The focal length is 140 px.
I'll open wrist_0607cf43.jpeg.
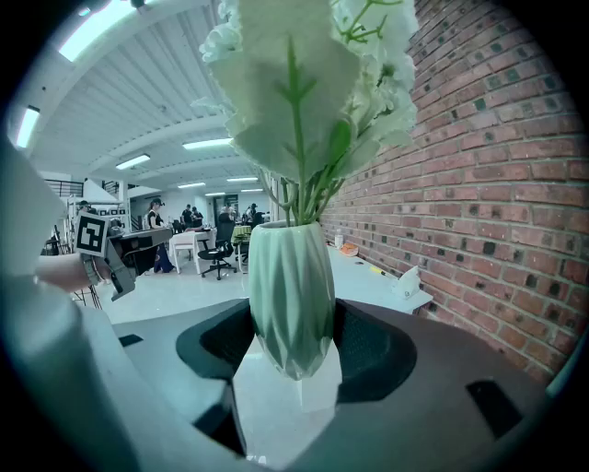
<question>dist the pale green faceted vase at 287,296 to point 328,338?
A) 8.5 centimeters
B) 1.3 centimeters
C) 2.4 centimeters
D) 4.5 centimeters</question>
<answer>D)</answer>
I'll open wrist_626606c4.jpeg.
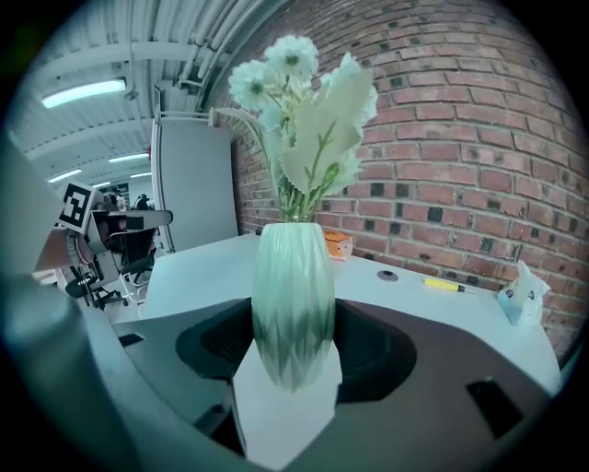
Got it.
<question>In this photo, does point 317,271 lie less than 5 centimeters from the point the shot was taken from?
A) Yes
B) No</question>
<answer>B)</answer>
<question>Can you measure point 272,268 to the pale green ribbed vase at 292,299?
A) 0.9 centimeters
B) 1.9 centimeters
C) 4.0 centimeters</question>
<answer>B)</answer>
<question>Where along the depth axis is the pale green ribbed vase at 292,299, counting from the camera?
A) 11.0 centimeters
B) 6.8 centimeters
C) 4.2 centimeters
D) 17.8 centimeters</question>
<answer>B)</answer>
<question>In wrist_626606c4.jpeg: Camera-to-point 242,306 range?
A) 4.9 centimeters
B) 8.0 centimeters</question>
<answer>B)</answer>
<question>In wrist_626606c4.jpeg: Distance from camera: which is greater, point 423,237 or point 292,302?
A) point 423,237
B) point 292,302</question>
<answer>A)</answer>
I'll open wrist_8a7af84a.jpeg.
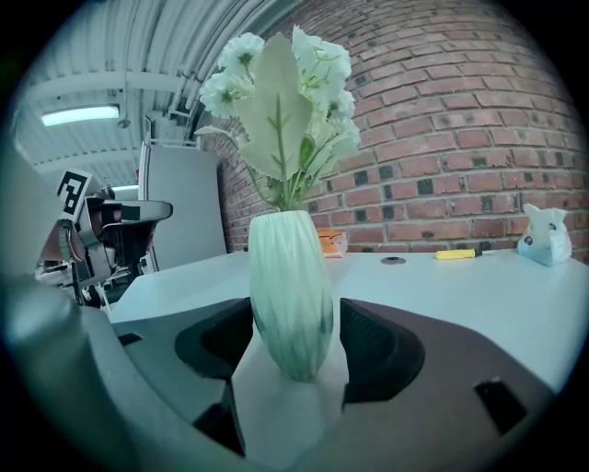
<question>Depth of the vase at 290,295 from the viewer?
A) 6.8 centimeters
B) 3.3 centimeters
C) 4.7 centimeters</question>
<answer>A)</answer>
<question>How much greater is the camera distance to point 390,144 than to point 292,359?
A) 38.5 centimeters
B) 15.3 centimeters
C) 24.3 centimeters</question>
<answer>C)</answer>
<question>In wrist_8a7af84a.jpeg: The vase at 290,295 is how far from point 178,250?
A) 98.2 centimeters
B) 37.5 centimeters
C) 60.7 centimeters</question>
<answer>A)</answer>
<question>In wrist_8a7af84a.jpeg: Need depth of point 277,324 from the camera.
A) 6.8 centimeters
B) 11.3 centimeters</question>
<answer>A)</answer>
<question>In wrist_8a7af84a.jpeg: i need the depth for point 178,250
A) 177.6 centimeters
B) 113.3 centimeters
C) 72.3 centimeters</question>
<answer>C)</answer>
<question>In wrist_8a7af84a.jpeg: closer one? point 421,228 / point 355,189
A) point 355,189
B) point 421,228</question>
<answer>B)</answer>
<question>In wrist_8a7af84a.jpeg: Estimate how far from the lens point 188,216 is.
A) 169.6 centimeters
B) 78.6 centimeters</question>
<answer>B)</answer>
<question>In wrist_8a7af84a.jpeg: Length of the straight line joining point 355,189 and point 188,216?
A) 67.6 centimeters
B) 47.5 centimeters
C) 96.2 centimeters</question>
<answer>C)</answer>
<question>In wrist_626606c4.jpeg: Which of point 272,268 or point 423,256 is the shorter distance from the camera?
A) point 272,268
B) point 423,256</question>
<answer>A)</answer>
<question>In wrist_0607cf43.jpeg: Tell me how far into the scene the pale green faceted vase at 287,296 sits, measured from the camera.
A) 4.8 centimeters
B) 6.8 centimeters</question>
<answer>B)</answer>
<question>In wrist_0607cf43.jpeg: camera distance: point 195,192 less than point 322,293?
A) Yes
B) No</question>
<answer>B)</answer>
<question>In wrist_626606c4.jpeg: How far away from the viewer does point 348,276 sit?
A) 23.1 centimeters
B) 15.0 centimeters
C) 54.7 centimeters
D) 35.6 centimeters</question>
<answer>D)</answer>
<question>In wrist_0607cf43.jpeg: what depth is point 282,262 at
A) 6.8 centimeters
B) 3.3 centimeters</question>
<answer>A)</answer>
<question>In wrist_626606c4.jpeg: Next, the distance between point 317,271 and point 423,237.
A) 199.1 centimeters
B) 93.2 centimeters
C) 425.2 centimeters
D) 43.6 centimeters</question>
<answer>D)</answer>
